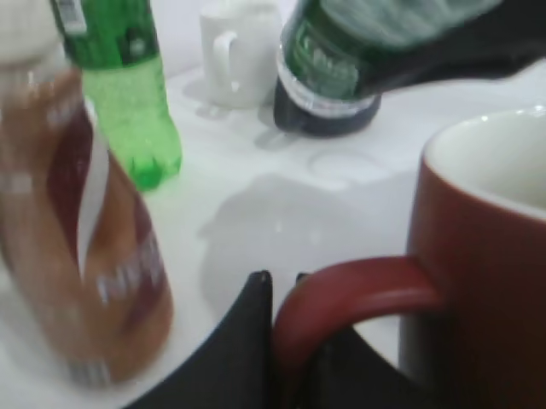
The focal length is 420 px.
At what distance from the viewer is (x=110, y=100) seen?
0.269m

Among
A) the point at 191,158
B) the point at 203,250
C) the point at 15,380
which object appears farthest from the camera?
the point at 191,158

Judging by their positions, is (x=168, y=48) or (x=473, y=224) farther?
(x=168, y=48)

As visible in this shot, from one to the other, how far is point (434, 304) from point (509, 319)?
0.039 ft

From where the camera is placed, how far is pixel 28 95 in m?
0.126

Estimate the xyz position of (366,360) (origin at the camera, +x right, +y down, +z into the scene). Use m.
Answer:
(0.016, 0.030, 0.075)

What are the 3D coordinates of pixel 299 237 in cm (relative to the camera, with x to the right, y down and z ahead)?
(1.6, 2.9, 25.9)

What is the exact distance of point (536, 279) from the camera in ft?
0.201

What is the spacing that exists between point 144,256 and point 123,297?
17 mm

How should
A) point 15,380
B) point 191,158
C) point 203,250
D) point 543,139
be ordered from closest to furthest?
point 543,139 → point 15,380 → point 203,250 → point 191,158

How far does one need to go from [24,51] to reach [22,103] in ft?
0.049

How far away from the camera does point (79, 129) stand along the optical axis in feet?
0.462

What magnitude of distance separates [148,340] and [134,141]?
0.503 feet

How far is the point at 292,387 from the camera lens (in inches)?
3.16

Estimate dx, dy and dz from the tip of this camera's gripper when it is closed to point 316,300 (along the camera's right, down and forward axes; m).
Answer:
(0.006, -0.012, -0.044)

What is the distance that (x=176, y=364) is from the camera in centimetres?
19.3

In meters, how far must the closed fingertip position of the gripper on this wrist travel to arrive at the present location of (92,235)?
0.072

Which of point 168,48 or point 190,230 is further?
point 168,48

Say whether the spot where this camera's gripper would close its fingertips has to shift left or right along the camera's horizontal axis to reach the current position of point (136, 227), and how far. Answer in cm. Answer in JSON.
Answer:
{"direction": "left", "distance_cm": 5.5}

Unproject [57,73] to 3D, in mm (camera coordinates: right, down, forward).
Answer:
(-67, -36, 131)

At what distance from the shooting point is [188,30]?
51.6cm

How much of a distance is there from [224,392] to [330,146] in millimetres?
300

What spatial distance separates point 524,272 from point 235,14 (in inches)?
16.42

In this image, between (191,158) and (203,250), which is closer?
(203,250)

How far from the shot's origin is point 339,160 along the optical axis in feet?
1.087

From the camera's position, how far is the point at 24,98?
126 millimetres

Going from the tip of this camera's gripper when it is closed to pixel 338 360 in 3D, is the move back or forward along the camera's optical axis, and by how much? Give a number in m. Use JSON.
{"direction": "back", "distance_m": 0.046}
